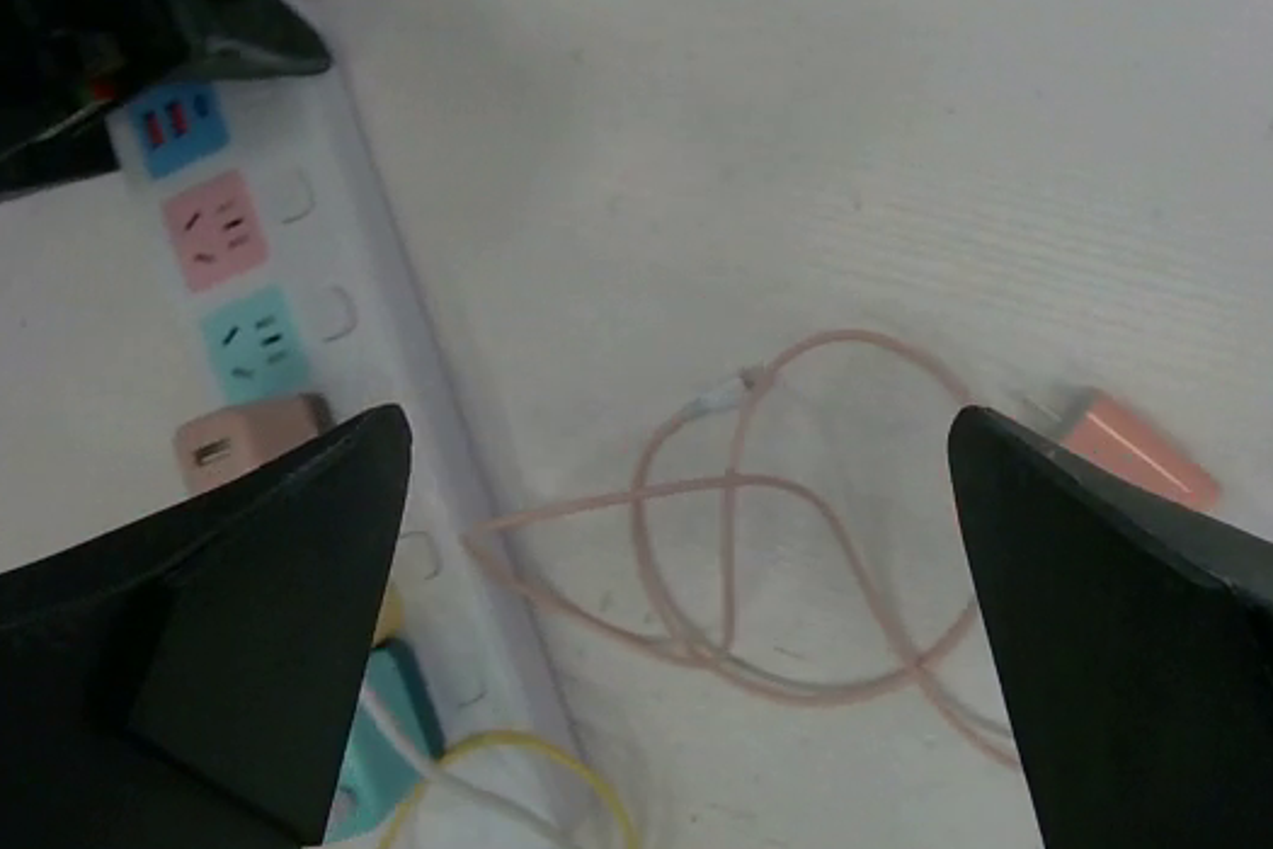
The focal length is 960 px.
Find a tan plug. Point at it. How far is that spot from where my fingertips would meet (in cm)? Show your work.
Where the fingertips would meet: at (677, 428), depth: about 14.9 cm
Tan plug: at (243, 440), depth: about 27.0 cm
Ahead = object depth - fingertip depth = 27.0 - 14.9 = 12.1 cm
Right of the fingertips: about -12.5 cm
Down from the fingertips: about 1.8 cm
Straight-line distance = sqrt(ahead^2 + right^2 + down^2) = sqrt(12.1^2 + (-12.5)^2 + 1.8^2) = 17.5 cm
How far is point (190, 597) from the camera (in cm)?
8.4
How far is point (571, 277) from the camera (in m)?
0.326
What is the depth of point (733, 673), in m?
0.314
